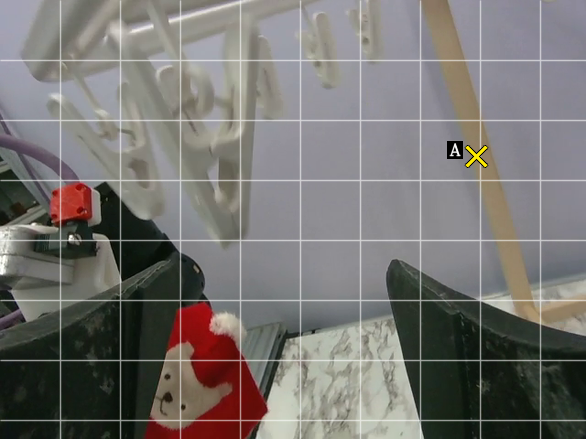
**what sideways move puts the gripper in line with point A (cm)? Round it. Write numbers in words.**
right twenty-two centimetres

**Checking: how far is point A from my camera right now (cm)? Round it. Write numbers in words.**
forty-one centimetres

